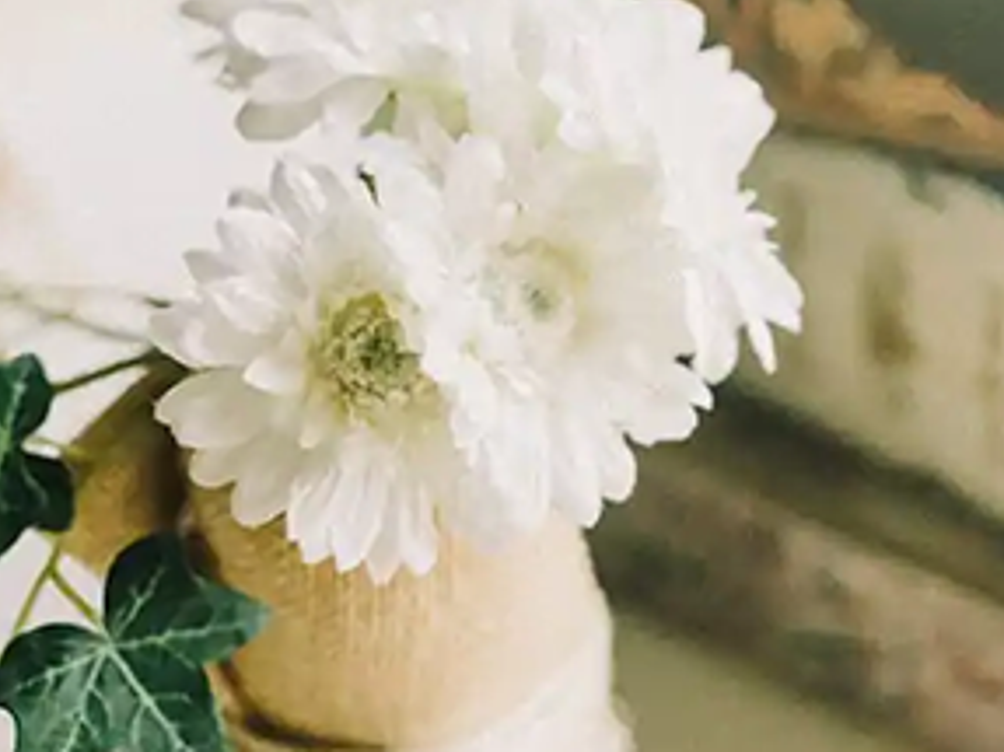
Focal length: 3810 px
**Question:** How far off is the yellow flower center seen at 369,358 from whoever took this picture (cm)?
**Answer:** Close to 51.8 centimeters.

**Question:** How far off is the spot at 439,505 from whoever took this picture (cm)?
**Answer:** Close to 52.3 centimeters.

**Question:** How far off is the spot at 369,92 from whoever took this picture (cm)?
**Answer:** Close to 54.1 centimeters.

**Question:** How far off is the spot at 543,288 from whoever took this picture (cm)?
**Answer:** Close to 52.9 centimeters.

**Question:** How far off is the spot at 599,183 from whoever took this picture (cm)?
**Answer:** Close to 53.0 centimeters.

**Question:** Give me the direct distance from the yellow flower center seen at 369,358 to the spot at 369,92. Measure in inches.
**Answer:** They're about 1.7 inches apart.

